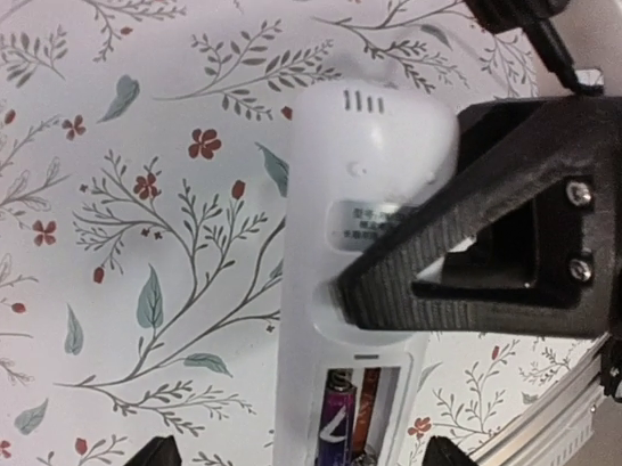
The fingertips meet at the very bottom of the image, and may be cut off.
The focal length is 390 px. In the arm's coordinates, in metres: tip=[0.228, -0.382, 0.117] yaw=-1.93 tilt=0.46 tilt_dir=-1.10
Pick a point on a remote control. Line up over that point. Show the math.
Remote control: pixel (354, 233)
Spot straight below the gripper: (281, 429)
Error right in the picture ≈ 0.012 m
Error up in the picture ≈ 0.059 m
Picture right, in the arm's axes = (cos(yaw), sin(yaw)) = (cos(-1.93), sin(-1.93)) = (-0.352, -0.936)
Picture up, in the arm's axes = (-sin(yaw), cos(yaw)) = (0.936, -0.352)
Move = error right * picture right + error up * picture up = 0.012 * (-0.352, -0.936) + 0.059 * (0.936, -0.352) = (0.051, -0.032) m
Target = tip + move = (0.228, -0.382) + (0.051, -0.032) = (0.279, -0.414) m
Distance to move = sqrt(0.051^2 + (-0.032)^2) = 0.060 m
Lined up before the move (within 0.02 m)? 0.060 >= 0.02, so no
